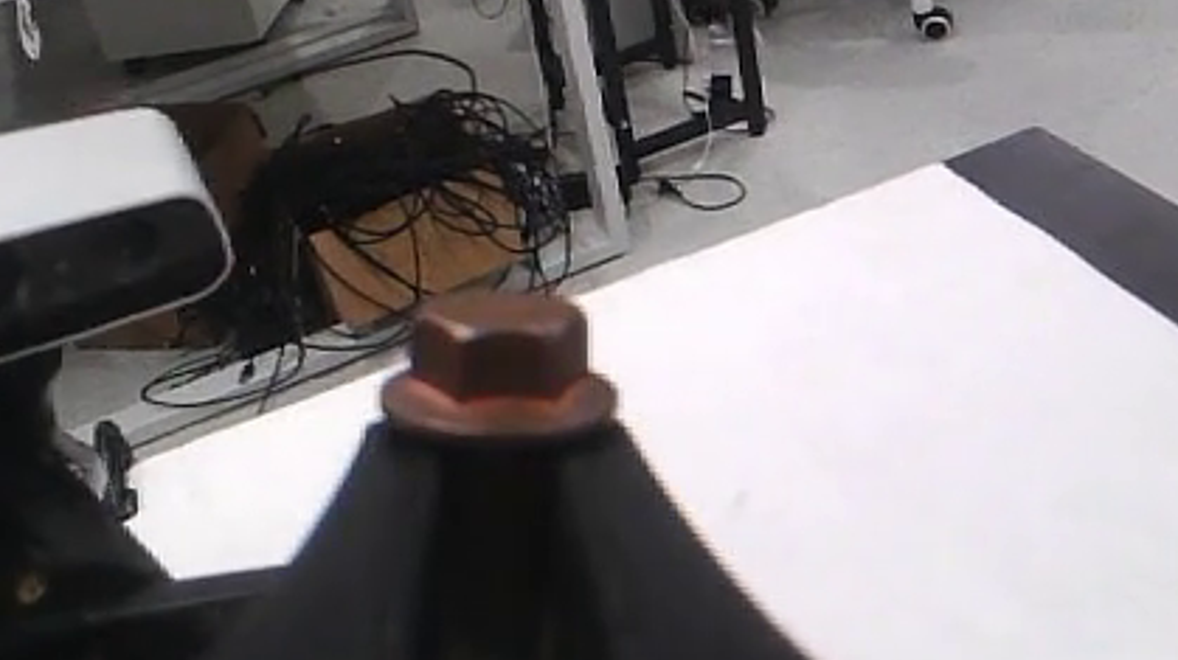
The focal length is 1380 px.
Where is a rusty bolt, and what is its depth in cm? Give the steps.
Location: (499, 366)
Edge pixels: (500, 296), (500, 439)
Size in the image = 439 - 296 = 143 px
Physical size: about 1.2 cm
Depth = focal length * physical size / size in the image = 1380 * 1.2 / 143 = 11.6 cm
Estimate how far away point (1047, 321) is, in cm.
69.9
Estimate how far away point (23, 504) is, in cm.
21.5
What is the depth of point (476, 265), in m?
2.119
